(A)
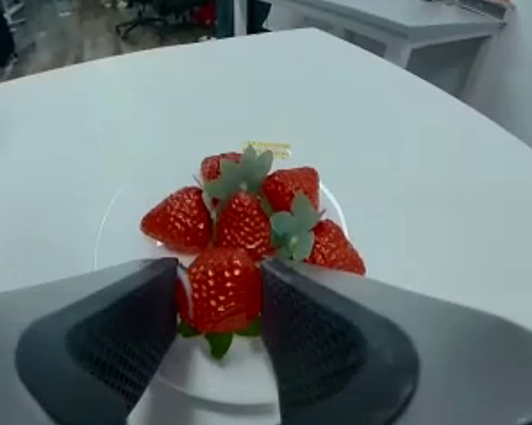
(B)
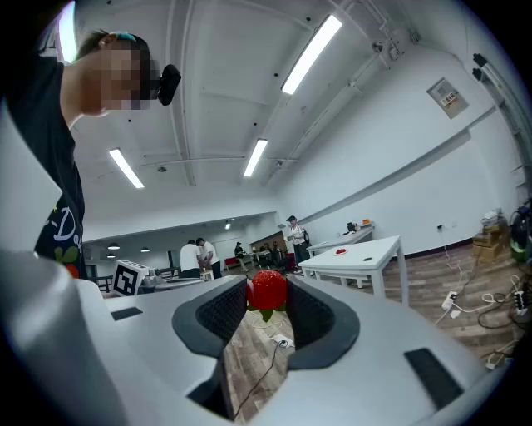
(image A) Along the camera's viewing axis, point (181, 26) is 2.56 m out.
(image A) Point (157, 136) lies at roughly 0.23 m from the camera.
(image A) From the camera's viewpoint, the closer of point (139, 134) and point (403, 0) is point (139, 134).
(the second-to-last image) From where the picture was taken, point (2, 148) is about 0.19 m away.
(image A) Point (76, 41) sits 2.20 m from the camera.
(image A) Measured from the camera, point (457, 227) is 0.20 m away.
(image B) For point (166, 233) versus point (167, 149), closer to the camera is point (167, 149).
